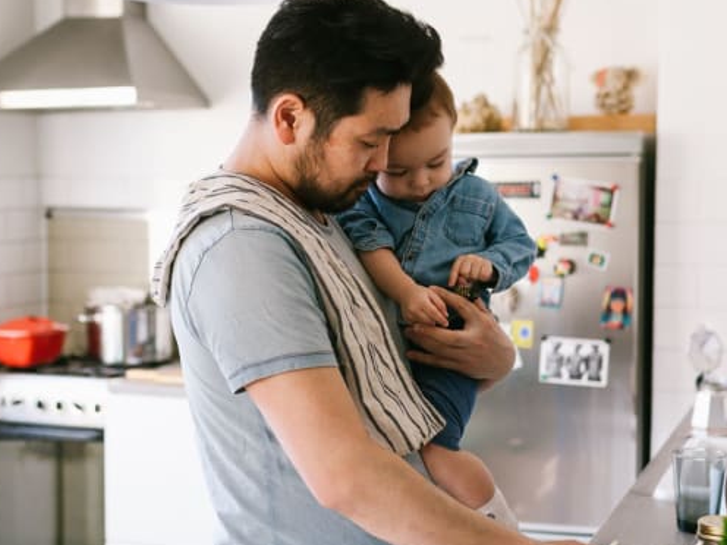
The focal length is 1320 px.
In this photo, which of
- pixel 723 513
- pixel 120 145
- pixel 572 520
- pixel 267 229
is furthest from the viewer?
pixel 120 145

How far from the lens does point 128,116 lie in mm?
4607

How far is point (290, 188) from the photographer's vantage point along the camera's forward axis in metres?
1.80

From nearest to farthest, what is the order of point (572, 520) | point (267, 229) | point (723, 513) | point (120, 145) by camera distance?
point (267, 229)
point (723, 513)
point (572, 520)
point (120, 145)

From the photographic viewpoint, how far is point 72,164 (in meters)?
4.69

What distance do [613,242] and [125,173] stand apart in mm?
1830

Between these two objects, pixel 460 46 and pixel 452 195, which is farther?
pixel 460 46

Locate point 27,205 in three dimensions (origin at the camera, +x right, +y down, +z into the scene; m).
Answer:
(-1.20, -0.24, 4.65)

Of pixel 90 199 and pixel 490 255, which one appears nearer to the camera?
pixel 490 255

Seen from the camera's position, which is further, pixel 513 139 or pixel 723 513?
pixel 513 139

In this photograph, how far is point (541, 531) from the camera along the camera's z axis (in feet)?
12.2

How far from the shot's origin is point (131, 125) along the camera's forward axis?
15.1 feet

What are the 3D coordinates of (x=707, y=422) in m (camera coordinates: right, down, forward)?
(0.81, 0.36, 3.17)

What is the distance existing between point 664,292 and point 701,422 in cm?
69

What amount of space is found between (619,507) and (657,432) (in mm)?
1376

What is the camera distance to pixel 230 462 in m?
1.77

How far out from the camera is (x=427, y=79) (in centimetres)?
213

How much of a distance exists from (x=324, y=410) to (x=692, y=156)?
7.96 feet

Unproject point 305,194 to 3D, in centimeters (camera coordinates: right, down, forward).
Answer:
(-8, -11, 180)

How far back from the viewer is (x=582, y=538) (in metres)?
3.60

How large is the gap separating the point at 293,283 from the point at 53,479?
279 centimetres

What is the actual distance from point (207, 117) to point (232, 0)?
6.61 ft

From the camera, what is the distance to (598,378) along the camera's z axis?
3673 mm
